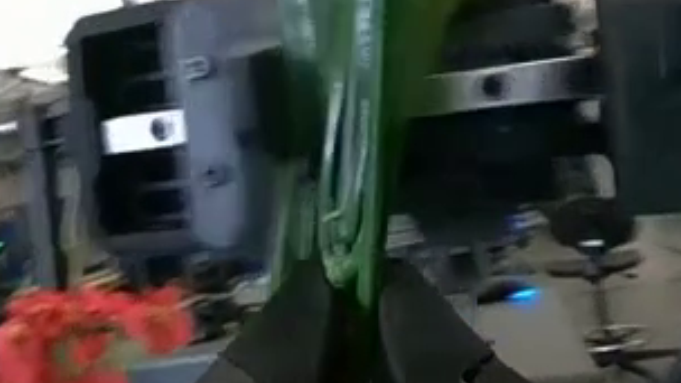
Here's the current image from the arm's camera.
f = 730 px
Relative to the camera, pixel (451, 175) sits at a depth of 168 mm.
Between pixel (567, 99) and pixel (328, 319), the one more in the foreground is pixel (328, 319).
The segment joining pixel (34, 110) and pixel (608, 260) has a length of 3326 mm.
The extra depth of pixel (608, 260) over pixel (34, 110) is 2751 mm.
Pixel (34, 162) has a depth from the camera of 1070 mm.
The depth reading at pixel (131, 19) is 165 mm.
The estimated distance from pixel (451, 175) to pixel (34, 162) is 1029 mm.
